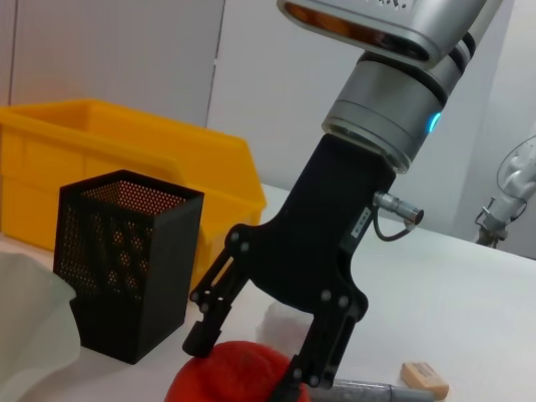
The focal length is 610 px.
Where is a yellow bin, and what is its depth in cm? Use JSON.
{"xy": [58, 144], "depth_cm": 52.7}
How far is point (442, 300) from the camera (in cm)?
63.9
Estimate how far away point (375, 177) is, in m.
0.34
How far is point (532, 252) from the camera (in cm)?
255.1
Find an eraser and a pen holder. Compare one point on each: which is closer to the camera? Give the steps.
Eraser: pixel (419, 375), depth ≈ 45.4 cm
Pen holder: pixel (127, 225), depth ≈ 39.4 cm
Depths: 39.4 < 45.4
Closer to the camera: pen holder
